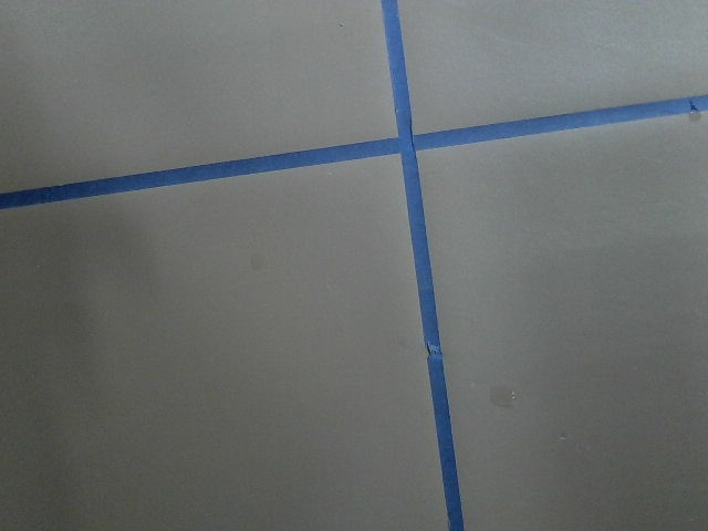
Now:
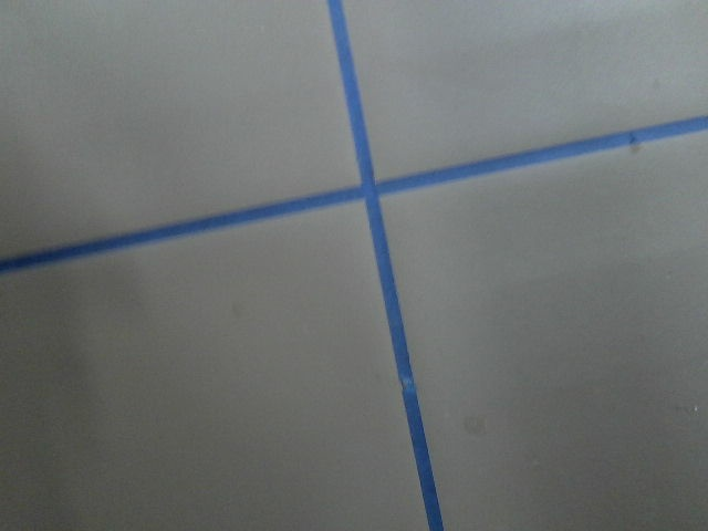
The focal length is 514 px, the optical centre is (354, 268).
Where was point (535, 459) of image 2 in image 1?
[560, 436]
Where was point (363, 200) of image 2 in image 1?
[398, 153]
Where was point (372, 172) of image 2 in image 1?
[410, 123]
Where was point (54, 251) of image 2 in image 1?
[59, 187]
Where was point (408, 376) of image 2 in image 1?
[435, 343]
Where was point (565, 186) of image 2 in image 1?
[617, 151]
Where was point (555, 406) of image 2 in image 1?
[585, 383]
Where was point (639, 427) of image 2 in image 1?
[669, 409]
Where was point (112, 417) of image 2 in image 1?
[116, 369]
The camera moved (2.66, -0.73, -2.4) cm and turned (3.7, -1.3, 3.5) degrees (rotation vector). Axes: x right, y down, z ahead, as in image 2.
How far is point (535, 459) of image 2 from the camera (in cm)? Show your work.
Same point in image 1: (560, 436)
Lens distortion: small
Without the rotation = (560, 436) rotated by (-3.7, 1.3, -3.5) degrees = (590, 462)
Disparity in x = 590 - 535 = 55 px
Pixels from centre = 590 - 354 = 236 px
Depth = (focal length · move right - pixels from centre · move ahead) / disparity = (514 · 2.66 - 236 · (-2.4)) / 55 = (1367.24 - (-566.4)) / 55 = 1933.64 / 55 = 35.2 cm
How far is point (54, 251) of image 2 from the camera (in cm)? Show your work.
Same point in image 1: (59, 187)
Lens distortion: small
Without the rotation = (59, 187) rotated by (-3.7, 1.3, -3.5) degrees = (73, 239)
Disparity in x = 73 - 54 = 19 px
Pixels from centre = 73 - 354 = -281 px
Depth = (focal length · move right - pixels from centre · move ahead) / disparity = (514 · 2.66 - (-281) · (-2.4)) / 19 = (1367.24 - 674.4) / 19 = 692.84 / 19 = 36.5 cm
